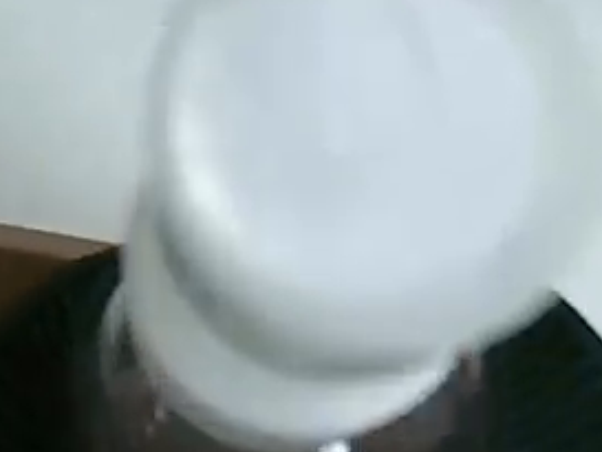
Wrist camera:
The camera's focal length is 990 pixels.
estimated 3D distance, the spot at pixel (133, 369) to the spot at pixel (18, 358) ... 0.012 m
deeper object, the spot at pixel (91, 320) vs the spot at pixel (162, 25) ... the spot at pixel (162, 25)
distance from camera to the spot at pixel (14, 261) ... 0.151 m
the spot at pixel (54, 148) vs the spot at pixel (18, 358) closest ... the spot at pixel (18, 358)
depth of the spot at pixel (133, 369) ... 0.103 m
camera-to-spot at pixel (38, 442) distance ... 0.095 m
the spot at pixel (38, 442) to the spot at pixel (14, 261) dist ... 0.061 m
